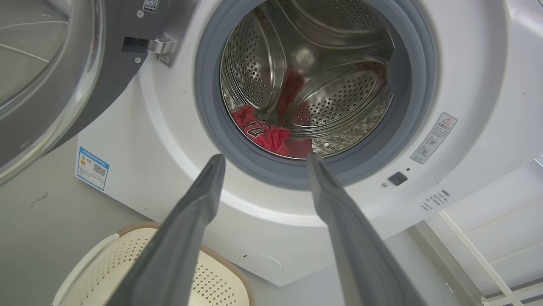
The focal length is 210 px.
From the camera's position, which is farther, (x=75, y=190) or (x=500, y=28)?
(x=75, y=190)

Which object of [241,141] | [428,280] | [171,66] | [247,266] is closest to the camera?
[171,66]

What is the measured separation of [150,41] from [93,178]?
1.251 feet

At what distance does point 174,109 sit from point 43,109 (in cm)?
19.9

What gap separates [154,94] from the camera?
1.129 ft

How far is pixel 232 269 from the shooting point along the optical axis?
16.95 inches

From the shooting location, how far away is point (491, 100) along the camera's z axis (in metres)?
0.256

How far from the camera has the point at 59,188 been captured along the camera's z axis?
0.468m

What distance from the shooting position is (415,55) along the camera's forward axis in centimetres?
25.5

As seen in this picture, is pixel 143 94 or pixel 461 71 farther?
pixel 143 94

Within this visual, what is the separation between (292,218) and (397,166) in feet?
0.730

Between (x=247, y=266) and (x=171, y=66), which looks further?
(x=247, y=266)

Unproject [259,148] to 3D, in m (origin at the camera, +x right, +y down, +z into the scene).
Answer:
(-0.023, 0.001, 0.469)

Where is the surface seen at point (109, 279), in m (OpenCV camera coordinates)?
(-0.320, 0.262, 0.406)

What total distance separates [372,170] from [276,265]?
0.356 m

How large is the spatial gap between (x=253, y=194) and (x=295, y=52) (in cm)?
43.9

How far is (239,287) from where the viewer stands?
0.434 metres

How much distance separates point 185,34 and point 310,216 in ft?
1.278

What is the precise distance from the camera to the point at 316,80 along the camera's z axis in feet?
2.185

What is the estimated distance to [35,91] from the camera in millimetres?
174

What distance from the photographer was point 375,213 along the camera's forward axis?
38.8 centimetres

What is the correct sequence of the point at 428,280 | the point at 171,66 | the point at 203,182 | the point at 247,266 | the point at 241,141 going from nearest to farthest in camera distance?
the point at 203,182
the point at 171,66
the point at 241,141
the point at 247,266
the point at 428,280

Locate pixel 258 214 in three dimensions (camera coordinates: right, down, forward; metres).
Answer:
(-0.025, 0.140, 0.440)
